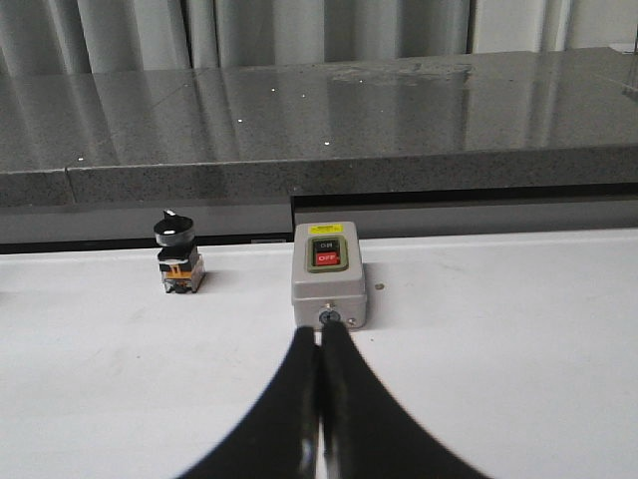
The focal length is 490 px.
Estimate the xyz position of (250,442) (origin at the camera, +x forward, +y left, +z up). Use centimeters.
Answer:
(6.9, 0.9, -3.0)

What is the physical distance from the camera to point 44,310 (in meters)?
0.448

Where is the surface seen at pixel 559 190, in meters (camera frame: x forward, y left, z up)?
(0.510, -0.252, 0.039)

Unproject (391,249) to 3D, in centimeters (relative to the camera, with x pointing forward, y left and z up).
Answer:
(50.8, -7.8, -2.3)

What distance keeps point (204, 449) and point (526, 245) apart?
1.192 ft

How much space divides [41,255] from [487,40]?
2.999 feet

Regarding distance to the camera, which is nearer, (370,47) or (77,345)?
(77,345)

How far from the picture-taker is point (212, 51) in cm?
104.6

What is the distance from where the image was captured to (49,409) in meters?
0.341

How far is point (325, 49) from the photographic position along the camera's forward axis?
1065mm

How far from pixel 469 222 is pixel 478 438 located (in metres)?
0.270

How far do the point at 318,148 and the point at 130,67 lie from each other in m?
0.757

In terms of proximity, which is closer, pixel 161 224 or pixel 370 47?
pixel 161 224

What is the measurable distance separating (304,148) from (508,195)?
0.721ft

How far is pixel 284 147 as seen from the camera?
20.70 inches

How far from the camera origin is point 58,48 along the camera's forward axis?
1074mm

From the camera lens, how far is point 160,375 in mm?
366

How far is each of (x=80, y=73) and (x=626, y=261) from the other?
1.079 meters

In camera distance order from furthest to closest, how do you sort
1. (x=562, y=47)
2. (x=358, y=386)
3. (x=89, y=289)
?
(x=562, y=47), (x=89, y=289), (x=358, y=386)

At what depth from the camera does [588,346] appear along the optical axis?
366 millimetres

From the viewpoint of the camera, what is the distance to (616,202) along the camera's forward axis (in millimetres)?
512

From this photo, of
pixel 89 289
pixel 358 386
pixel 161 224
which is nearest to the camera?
pixel 358 386

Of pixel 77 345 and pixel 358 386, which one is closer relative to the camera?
pixel 358 386
